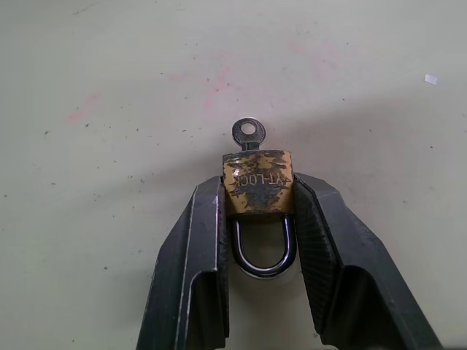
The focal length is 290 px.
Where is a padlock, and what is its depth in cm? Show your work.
Location: (258, 176)
Edges: (255, 120), (263, 278)
Size in pixels = √((263 - 255)² + (278 - 120)²) = 158 px
Physical size ≈ 5.4 cm
Depth = focal length × physical size / size in pixels = 290 × 5.4 / 158 = 9.9 cm
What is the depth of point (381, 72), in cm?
13.2
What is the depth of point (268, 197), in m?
0.09
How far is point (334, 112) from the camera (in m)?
0.12
